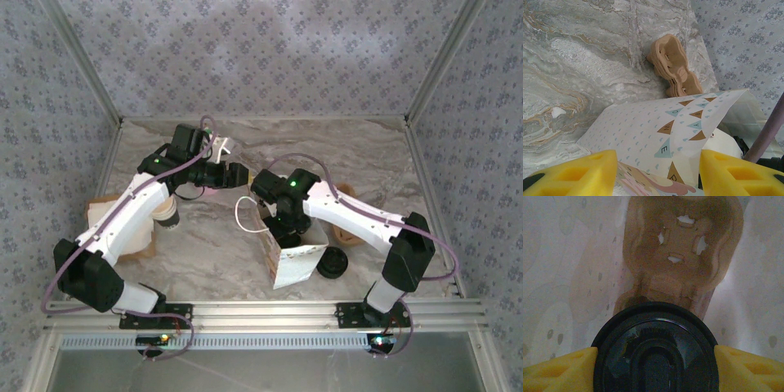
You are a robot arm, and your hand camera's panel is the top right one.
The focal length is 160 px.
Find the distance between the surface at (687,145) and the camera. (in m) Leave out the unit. 0.120
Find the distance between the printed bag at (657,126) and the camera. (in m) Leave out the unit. 0.166
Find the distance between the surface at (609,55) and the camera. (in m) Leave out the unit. 0.353
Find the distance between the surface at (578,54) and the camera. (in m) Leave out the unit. 0.308
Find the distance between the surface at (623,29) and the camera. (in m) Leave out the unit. 0.388
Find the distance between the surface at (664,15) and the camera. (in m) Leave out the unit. 0.499
